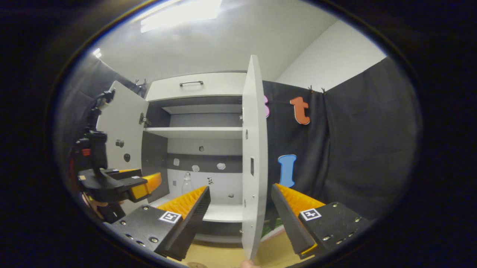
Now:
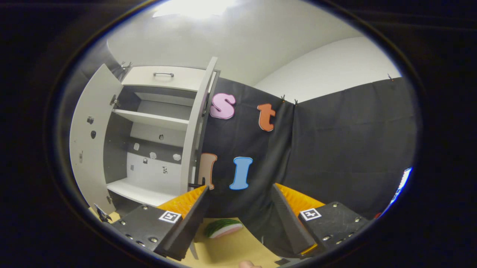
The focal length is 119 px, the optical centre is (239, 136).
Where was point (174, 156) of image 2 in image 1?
[218, 165]
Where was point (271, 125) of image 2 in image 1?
[307, 118]
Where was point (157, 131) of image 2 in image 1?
[195, 144]
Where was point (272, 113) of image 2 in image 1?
[306, 105]
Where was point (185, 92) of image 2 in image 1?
[220, 98]
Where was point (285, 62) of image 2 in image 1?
[297, 52]
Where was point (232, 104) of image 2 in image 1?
[266, 103]
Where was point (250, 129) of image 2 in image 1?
[288, 126]
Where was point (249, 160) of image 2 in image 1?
[293, 157]
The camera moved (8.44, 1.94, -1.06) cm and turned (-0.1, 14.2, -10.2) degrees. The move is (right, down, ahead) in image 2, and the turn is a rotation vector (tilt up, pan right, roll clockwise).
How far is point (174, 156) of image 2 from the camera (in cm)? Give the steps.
Same point in image 1: (218, 165)
Lens distortion: too large to triangulate
Depth by eye ≈ 70.3 cm
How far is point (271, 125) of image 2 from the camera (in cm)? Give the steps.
Same point in image 1: (307, 118)
Lens distortion: too large to triangulate
Depth by eye ≈ 101.5 cm
